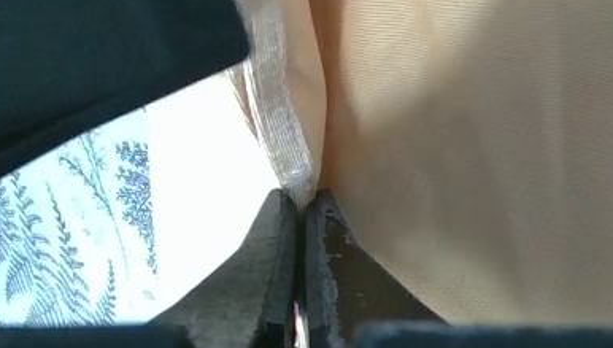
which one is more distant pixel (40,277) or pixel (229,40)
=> Pixel (40,277) is deeper.
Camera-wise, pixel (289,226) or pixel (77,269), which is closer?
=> Pixel (289,226), it seems.
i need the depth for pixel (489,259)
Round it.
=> Approximately 13 cm.
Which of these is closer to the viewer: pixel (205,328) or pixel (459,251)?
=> Should be pixel (205,328).
